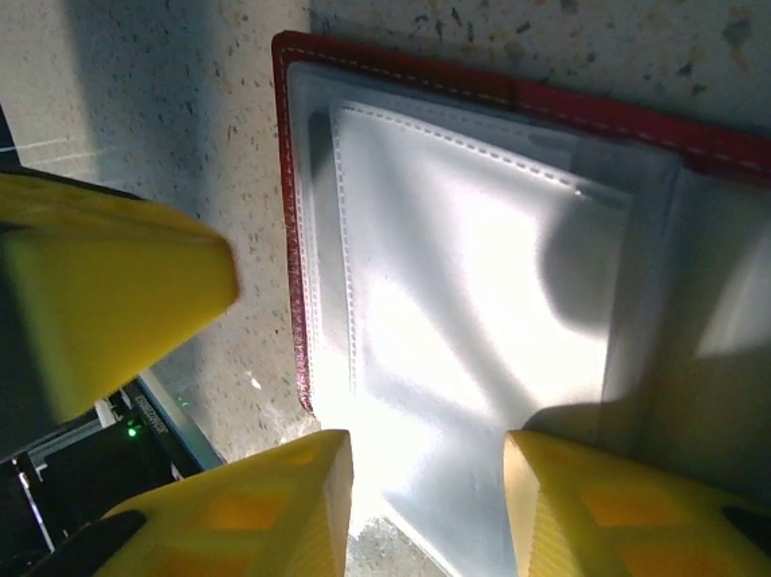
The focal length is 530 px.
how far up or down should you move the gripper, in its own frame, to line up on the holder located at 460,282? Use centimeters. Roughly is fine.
3 centimeters up

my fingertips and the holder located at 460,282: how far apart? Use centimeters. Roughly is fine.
~3 centimeters

